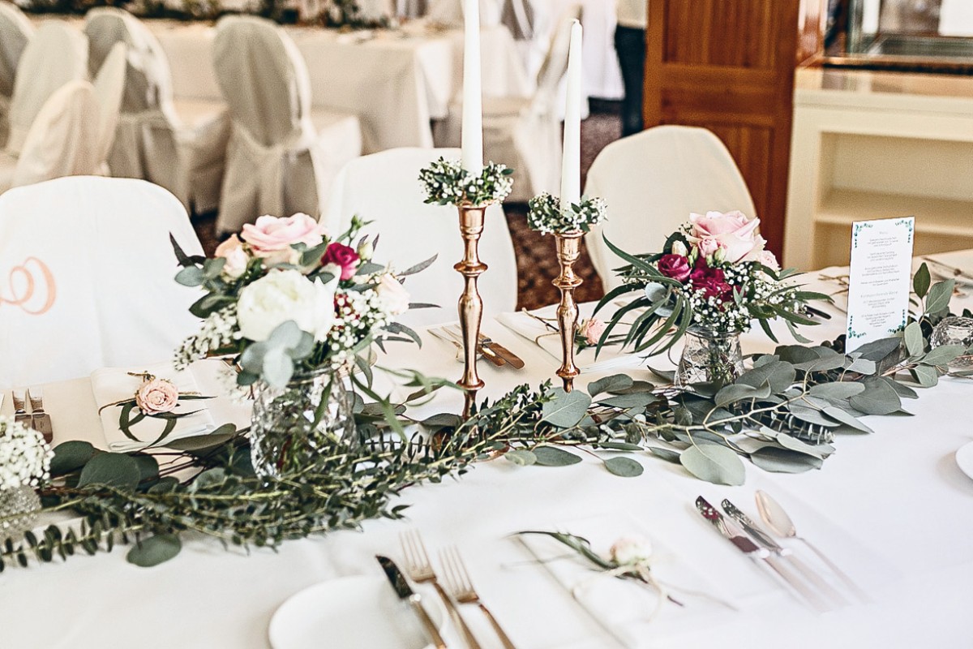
Prompt: The white chair cover @ (273, 126) is how far from the camera in m?
Response: 4.72

Prompt: Measure longest side of the gold candlestick holder @ (471, 298). (Unit: m)
Response: 0.24

Prompt: How wide does the white taper candle @ (572, 123) measure in m?
Response: 0.02

